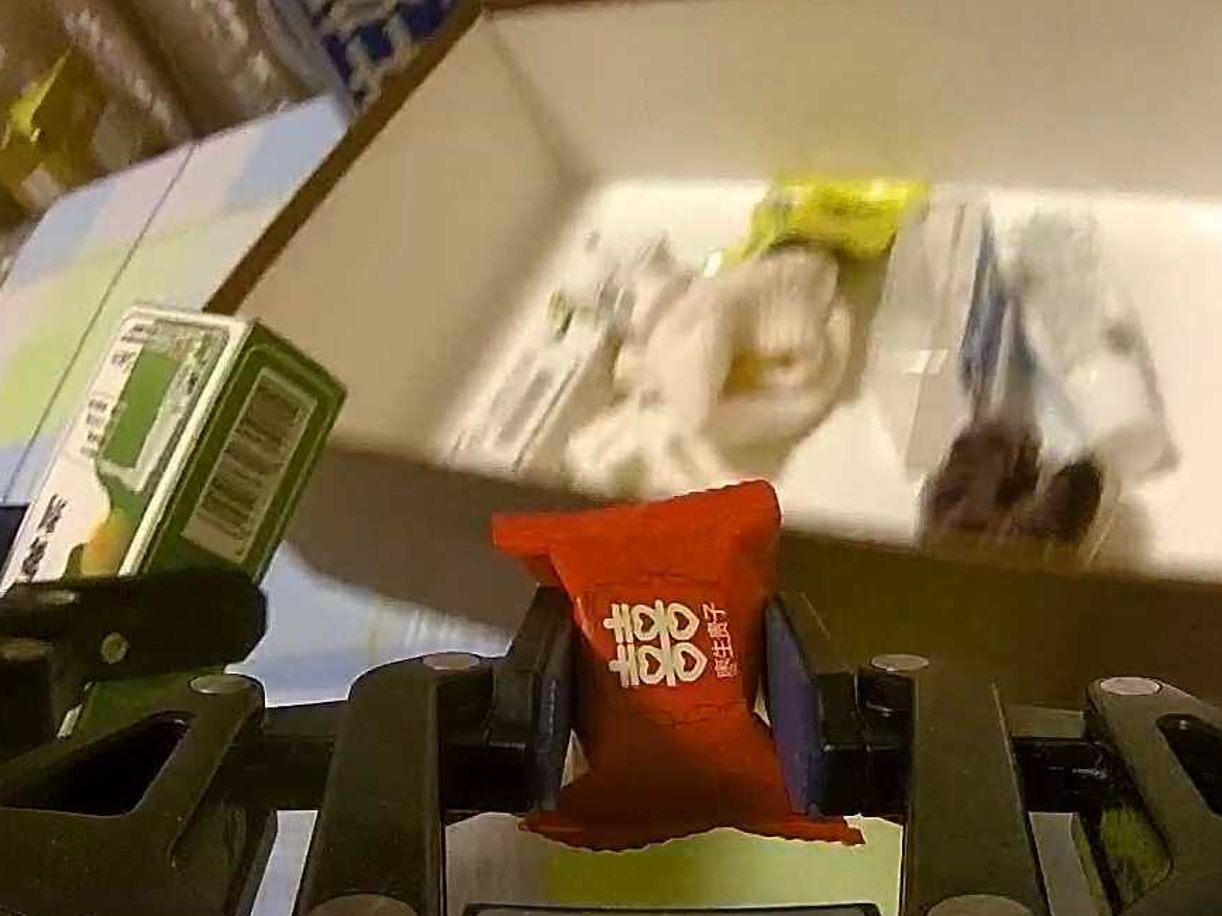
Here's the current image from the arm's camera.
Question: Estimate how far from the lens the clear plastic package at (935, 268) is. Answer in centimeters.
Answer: 34.7cm

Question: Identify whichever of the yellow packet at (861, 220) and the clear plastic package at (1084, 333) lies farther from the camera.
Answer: the yellow packet

